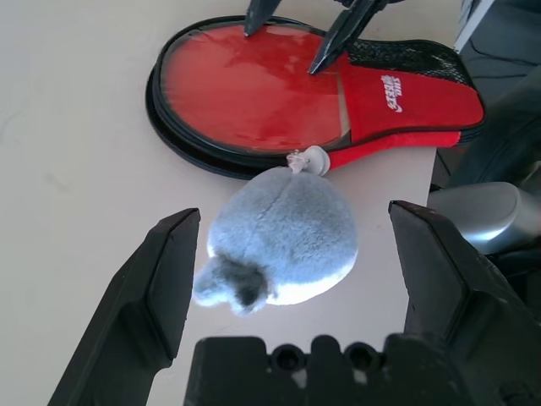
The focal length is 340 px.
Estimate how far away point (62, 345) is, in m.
0.183
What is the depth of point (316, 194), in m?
0.183
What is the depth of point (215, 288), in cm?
16.5
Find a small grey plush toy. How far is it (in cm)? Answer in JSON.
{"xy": [282, 245], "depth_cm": 16.3}
